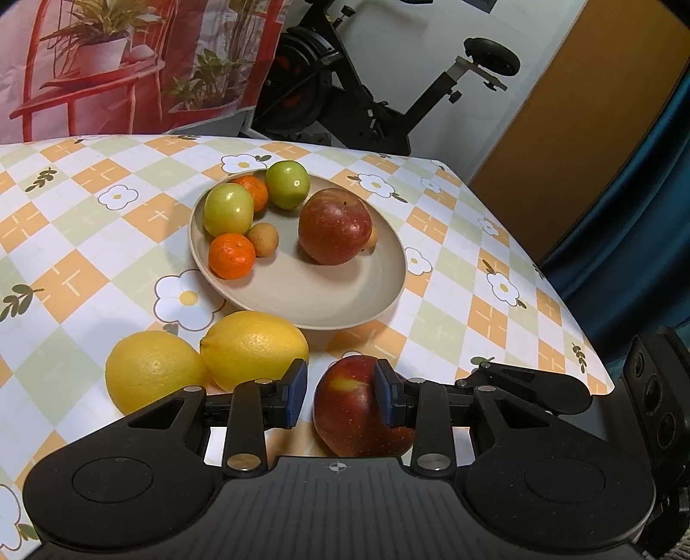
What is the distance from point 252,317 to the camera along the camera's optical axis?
0.180 meters

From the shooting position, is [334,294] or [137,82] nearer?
[334,294]

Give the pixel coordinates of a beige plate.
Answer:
(327,293)

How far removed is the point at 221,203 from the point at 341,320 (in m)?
0.132

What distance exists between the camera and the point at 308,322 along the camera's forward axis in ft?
0.788

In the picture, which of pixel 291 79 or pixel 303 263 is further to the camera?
pixel 291 79

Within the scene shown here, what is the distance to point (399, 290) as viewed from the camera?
0.880 feet

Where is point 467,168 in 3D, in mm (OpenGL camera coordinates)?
(587, 560, -1313)

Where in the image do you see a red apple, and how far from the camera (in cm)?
[345,413], 15.9 cm

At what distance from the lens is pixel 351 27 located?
1.097m

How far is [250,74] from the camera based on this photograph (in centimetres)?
96.4

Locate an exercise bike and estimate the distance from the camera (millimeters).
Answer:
(345, 86), 1055 millimeters

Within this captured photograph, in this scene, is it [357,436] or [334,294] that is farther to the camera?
[334,294]

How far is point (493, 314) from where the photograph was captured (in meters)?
0.341

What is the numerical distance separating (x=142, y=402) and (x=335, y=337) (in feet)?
0.506

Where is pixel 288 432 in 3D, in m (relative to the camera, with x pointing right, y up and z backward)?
(-0.032, -0.091, -0.192)

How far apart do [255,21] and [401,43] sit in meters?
0.640

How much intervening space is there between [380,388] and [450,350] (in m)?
0.175

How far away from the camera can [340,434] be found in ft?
0.524

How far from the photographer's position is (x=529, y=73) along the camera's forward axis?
91.5 cm
